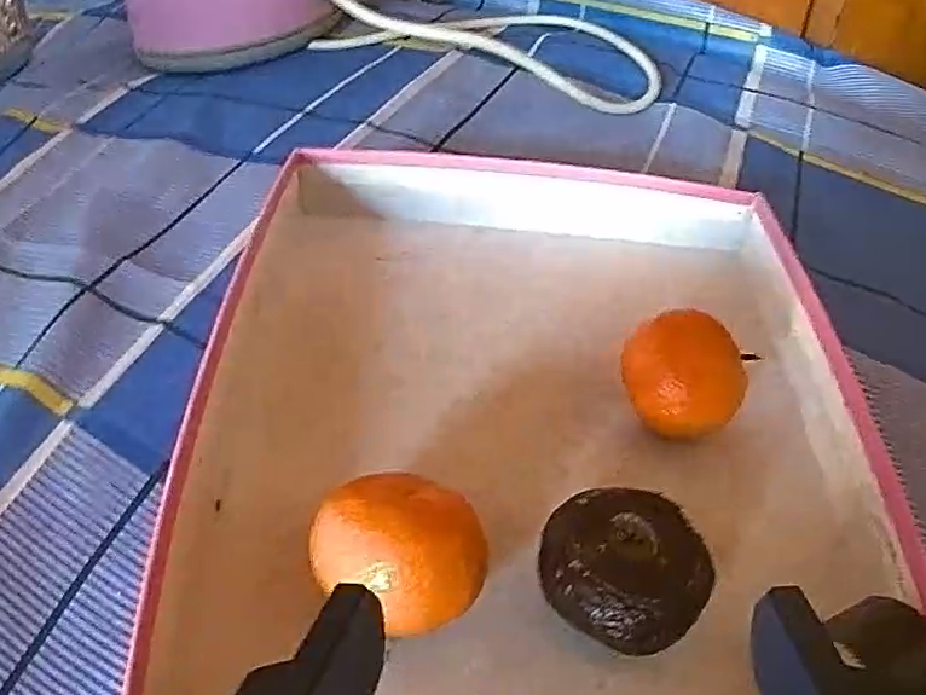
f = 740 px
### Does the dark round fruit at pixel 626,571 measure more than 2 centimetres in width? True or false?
true

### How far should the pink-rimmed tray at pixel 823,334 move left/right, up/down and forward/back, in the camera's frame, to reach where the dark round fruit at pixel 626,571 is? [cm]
left: 7.2 centimetres, down: 6.2 centimetres, back: 6.7 centimetres

